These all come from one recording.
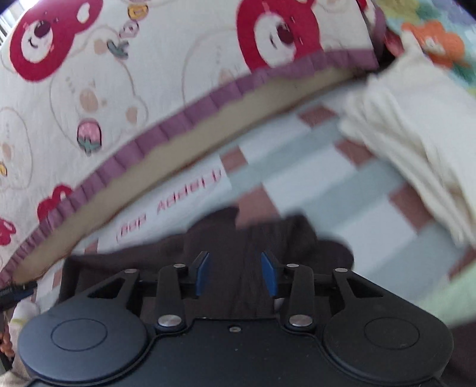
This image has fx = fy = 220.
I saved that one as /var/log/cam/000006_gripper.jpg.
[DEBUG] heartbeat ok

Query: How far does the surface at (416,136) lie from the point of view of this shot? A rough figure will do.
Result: 18 centimetres.
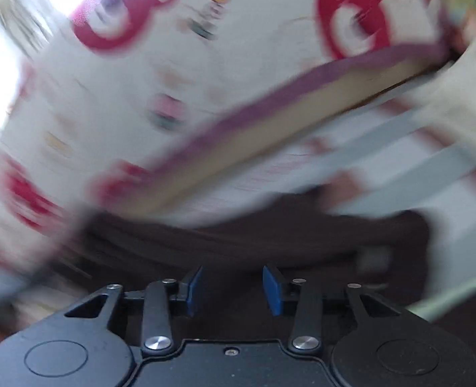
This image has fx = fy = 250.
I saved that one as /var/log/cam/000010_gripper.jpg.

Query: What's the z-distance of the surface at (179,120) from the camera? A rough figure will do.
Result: 47 centimetres.
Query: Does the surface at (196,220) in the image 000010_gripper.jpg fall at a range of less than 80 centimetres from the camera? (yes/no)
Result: Yes.
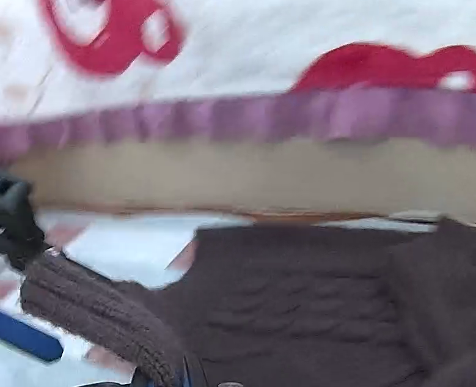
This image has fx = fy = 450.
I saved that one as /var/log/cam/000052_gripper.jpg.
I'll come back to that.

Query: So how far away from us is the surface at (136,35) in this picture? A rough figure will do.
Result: 47 centimetres.
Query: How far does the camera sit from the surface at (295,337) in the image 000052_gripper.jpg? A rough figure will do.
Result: 29 centimetres.
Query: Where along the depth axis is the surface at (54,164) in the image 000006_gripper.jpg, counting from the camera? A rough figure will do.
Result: 36 centimetres.
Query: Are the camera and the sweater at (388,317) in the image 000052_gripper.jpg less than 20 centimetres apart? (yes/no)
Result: No.
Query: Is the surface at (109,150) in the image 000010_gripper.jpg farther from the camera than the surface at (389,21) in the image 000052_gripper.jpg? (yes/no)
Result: Yes.
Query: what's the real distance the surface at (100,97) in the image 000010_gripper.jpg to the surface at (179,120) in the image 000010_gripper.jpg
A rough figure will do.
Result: 18 centimetres.
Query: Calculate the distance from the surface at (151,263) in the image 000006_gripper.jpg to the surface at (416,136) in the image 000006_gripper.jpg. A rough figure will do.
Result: 40 centimetres.
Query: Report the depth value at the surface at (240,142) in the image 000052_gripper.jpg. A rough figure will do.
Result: 48 centimetres.
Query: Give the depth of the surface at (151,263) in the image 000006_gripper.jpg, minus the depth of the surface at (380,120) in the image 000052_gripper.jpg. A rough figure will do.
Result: -9 centimetres.
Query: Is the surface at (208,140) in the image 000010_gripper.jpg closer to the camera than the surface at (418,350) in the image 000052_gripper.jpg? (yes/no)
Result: No.
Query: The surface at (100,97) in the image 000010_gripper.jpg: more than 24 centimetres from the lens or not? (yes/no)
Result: Yes.
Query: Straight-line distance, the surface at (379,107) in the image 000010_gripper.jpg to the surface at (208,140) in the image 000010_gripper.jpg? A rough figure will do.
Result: 36 centimetres.
